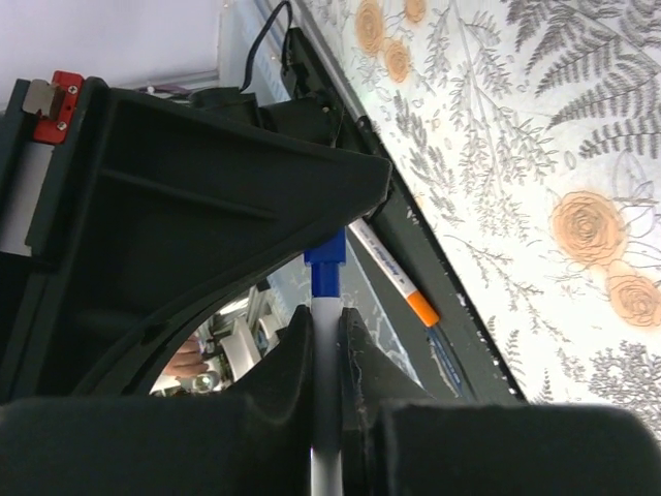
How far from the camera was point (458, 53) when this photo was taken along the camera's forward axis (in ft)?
0.872

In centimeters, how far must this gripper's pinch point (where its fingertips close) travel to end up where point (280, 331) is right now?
66.2

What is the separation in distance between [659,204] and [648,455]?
0.202m

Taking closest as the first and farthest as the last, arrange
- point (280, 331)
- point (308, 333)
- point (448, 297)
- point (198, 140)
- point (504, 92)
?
point (308, 333) < point (198, 140) < point (504, 92) < point (448, 297) < point (280, 331)

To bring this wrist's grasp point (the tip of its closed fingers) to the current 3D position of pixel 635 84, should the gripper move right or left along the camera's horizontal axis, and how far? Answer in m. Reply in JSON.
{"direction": "right", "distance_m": 0.128}

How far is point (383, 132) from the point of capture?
35.9 centimetres

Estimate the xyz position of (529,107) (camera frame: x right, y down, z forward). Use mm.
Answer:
(105, -74, 234)

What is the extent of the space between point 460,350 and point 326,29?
295mm

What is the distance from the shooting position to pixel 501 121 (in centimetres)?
25.3

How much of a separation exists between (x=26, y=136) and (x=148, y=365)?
69 millimetres

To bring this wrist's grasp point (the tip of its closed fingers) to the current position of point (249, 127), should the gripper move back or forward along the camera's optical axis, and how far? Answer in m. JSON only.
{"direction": "back", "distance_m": 0.019}

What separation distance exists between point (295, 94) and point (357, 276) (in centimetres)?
20.0

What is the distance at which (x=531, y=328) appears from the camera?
280mm

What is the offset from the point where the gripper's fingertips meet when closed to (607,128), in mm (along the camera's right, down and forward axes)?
(126, -74, 52)

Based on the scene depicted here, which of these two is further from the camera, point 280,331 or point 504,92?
point 280,331

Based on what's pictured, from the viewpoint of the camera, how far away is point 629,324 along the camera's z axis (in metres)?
0.220

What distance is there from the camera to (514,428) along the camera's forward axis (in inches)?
1.27

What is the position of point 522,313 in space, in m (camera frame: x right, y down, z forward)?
(0.123, 0.042, 0.284)

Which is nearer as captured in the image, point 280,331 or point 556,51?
point 556,51

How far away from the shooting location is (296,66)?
17.32 inches

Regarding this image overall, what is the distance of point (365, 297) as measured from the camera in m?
0.479

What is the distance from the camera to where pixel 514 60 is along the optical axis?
0.233 metres

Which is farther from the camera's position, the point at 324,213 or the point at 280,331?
the point at 280,331

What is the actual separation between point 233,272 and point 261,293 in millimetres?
754

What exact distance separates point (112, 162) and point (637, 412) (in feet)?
0.885

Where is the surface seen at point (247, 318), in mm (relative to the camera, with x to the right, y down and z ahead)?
(-194, 165, 1040)

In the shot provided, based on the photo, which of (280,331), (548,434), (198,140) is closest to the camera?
(548,434)
